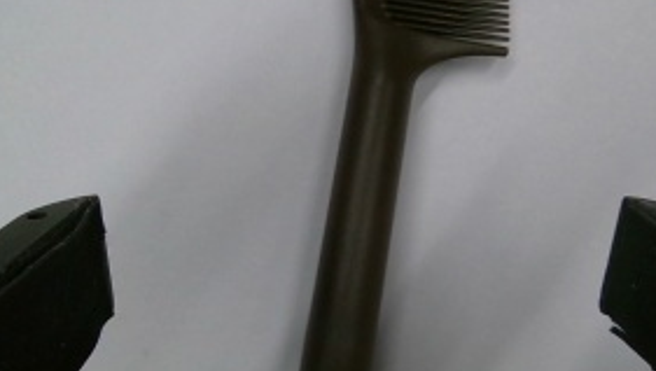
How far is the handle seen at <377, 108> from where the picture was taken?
146 mm
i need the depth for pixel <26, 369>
67 mm
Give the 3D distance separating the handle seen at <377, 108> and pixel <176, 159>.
66 mm
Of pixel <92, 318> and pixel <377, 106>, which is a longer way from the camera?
pixel <377, 106>
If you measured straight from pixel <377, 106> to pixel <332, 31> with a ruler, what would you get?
36 mm
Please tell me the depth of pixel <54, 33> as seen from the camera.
176 mm
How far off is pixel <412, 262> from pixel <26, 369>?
106 mm
